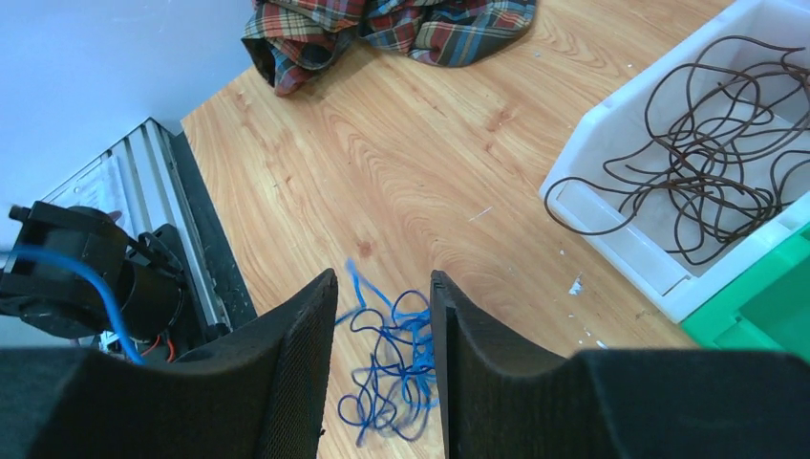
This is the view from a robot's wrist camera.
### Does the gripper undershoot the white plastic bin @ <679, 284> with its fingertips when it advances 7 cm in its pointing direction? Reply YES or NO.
NO.

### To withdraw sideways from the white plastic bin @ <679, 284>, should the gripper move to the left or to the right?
left

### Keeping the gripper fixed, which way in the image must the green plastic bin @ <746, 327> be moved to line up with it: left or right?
left

